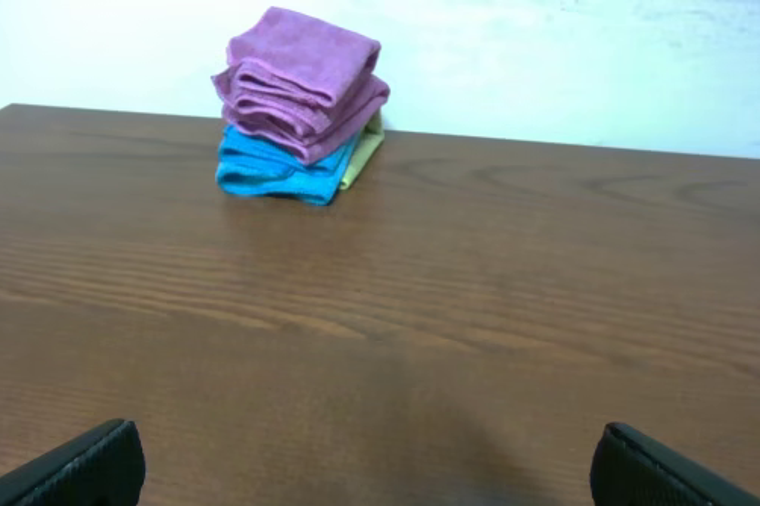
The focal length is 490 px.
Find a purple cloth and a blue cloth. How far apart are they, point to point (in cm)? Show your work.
Purple cloth: at (302, 91), depth ≈ 40.4 cm
Blue cloth: at (261, 171), depth ≈ 45.2 cm
Difference in the image plane ≈ 7.1 cm
Depth difference = 45.2 - 40.4 = 4.8 cm
Straight-line distance = √(difference in the image plane² + depth difference²) = √(7.1² + 4.8²) = 8.6 cm
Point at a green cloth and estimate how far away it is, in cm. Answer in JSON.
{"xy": [351, 173], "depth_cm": 49.3}
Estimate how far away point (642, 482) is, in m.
0.08
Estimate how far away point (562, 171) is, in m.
0.53
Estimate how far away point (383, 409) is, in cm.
28.6
